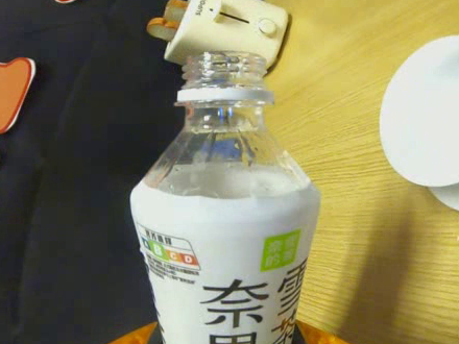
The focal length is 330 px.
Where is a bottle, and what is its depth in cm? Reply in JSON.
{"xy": [226, 199], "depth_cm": 7.8}
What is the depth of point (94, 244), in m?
0.543
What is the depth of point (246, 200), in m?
0.078
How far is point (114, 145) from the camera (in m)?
0.564
